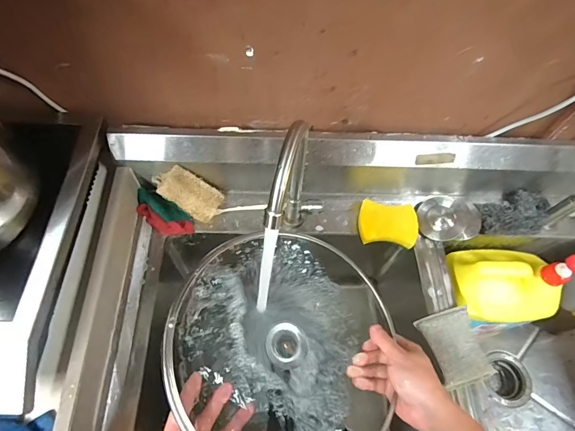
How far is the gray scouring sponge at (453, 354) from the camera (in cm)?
56.6
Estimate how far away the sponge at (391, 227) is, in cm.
65.9
